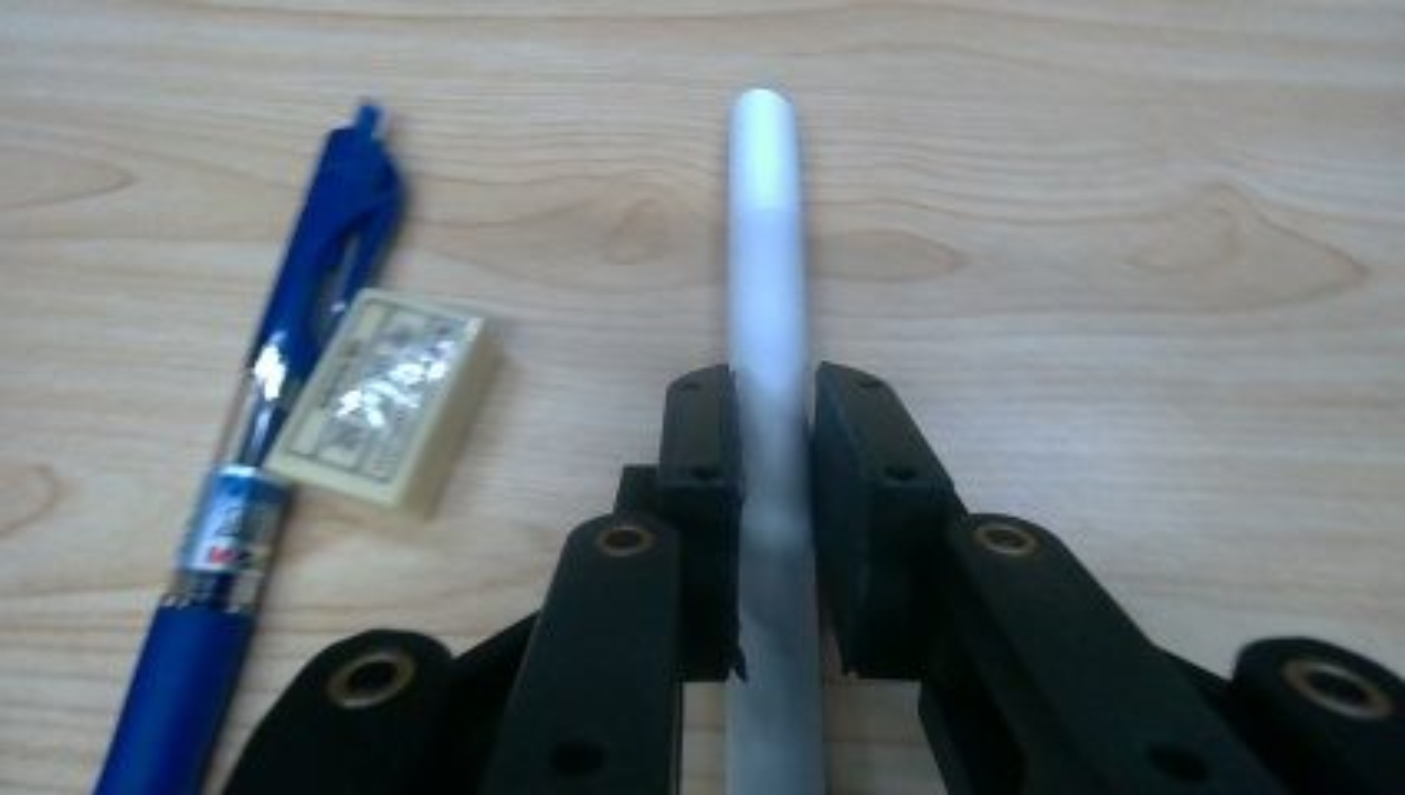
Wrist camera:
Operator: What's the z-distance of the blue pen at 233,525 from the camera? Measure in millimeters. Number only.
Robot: 103
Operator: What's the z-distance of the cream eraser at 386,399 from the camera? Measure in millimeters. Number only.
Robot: 107
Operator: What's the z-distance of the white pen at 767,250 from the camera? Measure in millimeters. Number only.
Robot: 109
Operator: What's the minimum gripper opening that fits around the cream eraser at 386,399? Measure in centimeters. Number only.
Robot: 2.4
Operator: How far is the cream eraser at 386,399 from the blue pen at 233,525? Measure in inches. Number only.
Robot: 1.1
